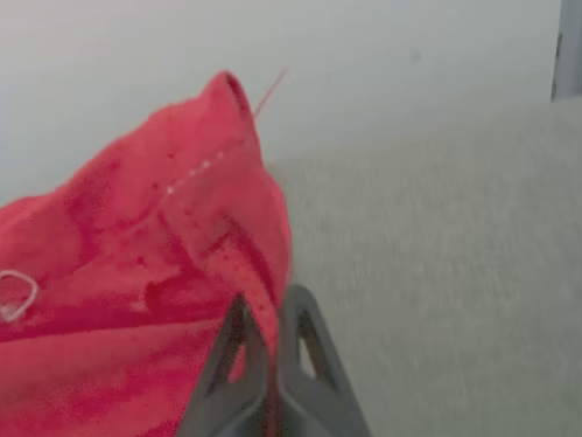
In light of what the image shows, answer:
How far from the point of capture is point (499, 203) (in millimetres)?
260

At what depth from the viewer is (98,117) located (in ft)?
1.470

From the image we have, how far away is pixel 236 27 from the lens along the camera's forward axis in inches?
15.98

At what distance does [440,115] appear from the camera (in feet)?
1.555

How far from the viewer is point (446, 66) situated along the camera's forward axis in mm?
445

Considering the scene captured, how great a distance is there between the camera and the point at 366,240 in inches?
10.22

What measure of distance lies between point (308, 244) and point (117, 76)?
244 mm

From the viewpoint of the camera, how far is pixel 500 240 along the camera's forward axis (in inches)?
9.68

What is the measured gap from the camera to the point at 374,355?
0.217 meters

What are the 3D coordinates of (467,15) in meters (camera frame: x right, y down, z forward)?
(0.128, -0.148, 0.424)

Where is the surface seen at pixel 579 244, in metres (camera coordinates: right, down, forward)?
(0.115, 0.011, 0.237)

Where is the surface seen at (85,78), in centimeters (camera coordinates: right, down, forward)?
(-15.5, -10.5, 42.5)

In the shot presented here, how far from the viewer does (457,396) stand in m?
0.201

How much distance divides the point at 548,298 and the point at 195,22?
295 mm

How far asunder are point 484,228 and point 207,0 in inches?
9.86

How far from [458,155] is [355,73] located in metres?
0.173

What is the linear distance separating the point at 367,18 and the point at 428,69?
67mm
